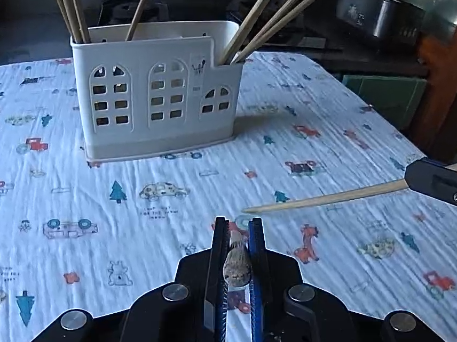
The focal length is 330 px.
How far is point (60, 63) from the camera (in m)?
0.574
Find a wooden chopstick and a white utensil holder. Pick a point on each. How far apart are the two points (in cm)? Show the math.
Wooden chopstick: pixel (139, 10), depth ≈ 33.8 cm
White utensil holder: pixel (154, 92), depth ≈ 34.3 cm
Difference across the image ≈ 9.8 cm
Depth difference = 34.3 − 33.8 = 0.5 cm
Straight-line distance = √(difference across the image² + depth difference²) = √(9.8² + 0.5²) = 9.8 cm
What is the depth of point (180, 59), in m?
0.333
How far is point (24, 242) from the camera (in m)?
0.252
